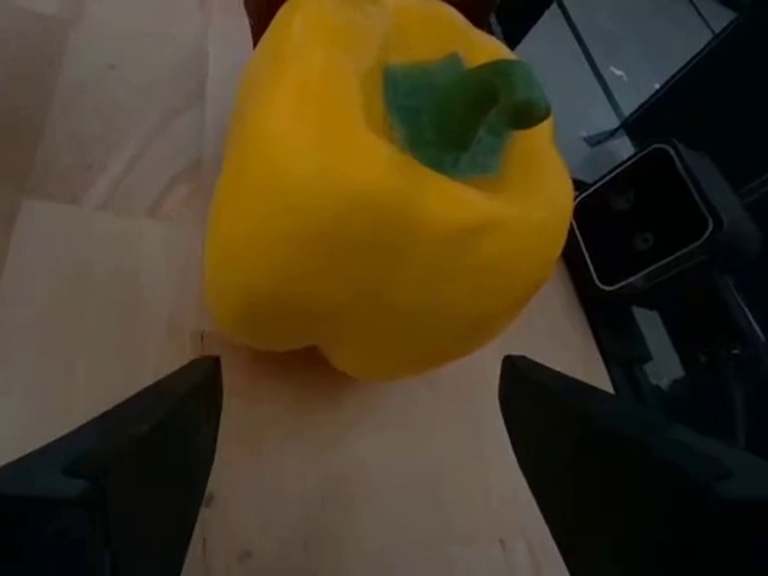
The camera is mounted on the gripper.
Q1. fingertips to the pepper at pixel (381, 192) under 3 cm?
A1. No

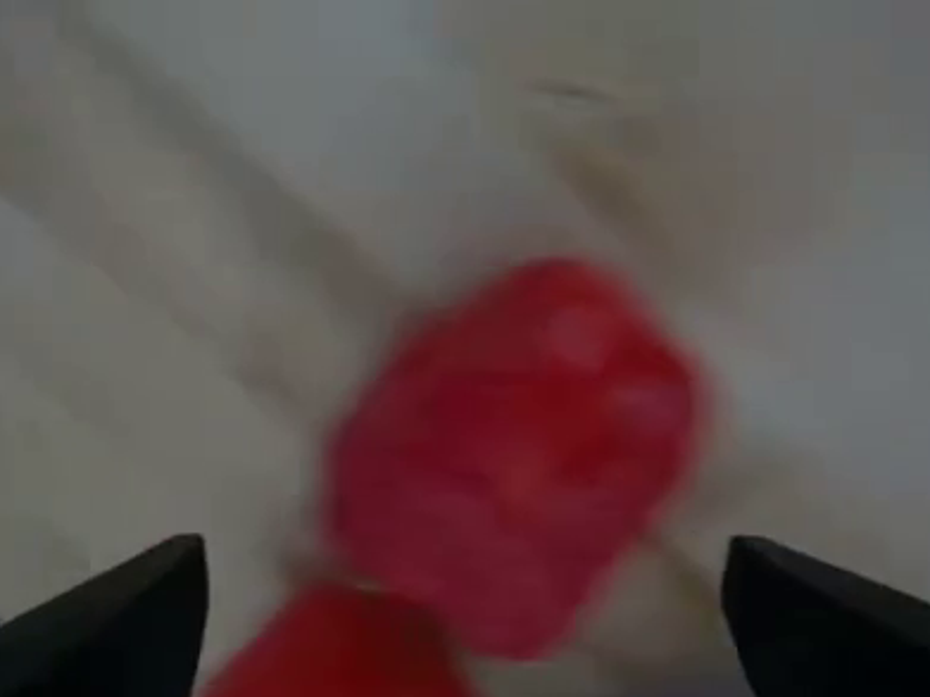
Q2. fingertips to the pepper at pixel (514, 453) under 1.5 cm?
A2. No

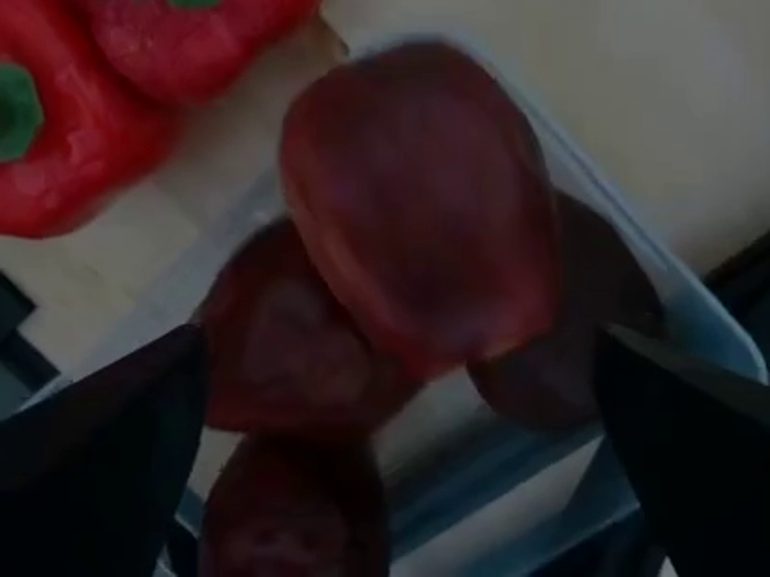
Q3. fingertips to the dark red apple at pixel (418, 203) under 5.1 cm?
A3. Yes

